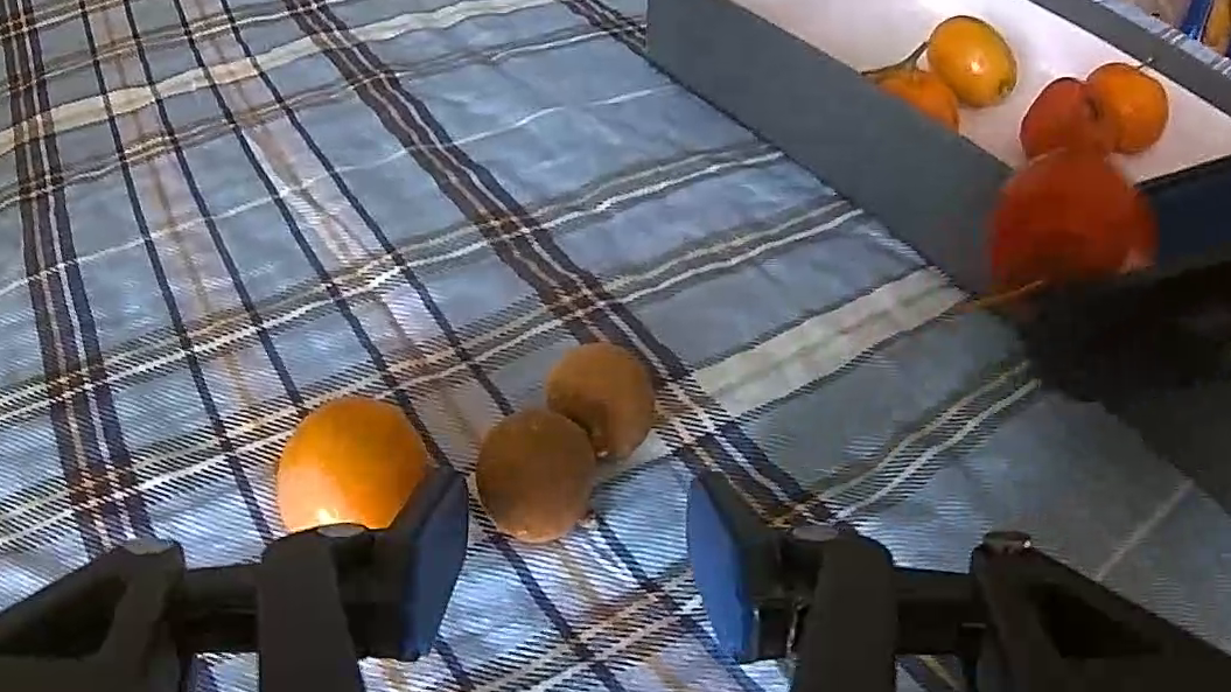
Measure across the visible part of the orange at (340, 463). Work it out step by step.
True size ≈ 2.9 cm
Endpoints: (278, 466), (428, 460)
Size in the image = sqrt((428 - 278)^2 + (466 - 460)^2) = 150 px
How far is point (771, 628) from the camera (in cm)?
10.0
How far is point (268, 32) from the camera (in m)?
0.330
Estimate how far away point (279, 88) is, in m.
0.298
